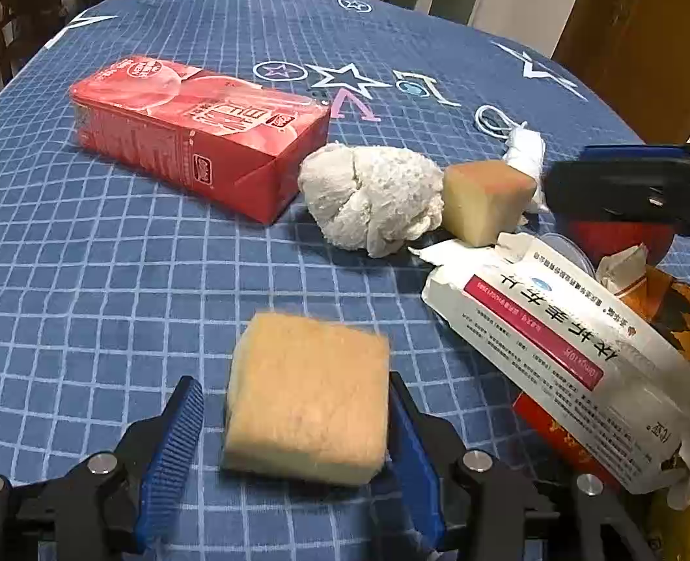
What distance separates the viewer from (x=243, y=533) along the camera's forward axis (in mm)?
94

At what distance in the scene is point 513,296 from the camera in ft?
0.43

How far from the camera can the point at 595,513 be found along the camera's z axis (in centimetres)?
5.8

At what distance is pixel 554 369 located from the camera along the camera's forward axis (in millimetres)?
119

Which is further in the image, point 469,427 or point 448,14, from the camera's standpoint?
point 448,14

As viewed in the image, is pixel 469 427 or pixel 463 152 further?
pixel 463 152

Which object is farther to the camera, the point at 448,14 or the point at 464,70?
the point at 448,14

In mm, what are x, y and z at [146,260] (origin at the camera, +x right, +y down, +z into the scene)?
(-76, -8, 141)

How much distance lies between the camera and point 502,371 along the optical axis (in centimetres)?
13.8

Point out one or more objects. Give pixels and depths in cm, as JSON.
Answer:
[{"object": "crumpled white tissue", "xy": [370, 198], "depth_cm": 14.5}, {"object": "red carton", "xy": [197, 133], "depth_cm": 14.5}, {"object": "tan sponge", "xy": [308, 397], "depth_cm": 9.5}, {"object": "blue checked tablecloth", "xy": [28, 263], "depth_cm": 12.7}]

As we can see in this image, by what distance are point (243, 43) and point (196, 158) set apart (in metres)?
0.20

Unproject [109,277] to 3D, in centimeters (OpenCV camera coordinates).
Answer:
(-8.8, -0.2, 13.3)

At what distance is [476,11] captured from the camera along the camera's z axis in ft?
6.67

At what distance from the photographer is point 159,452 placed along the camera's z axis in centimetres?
7.2

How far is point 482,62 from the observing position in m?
0.39

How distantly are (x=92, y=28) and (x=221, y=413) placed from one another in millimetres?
401

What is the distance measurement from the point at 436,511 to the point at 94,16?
1.663ft

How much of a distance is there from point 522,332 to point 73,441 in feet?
0.49
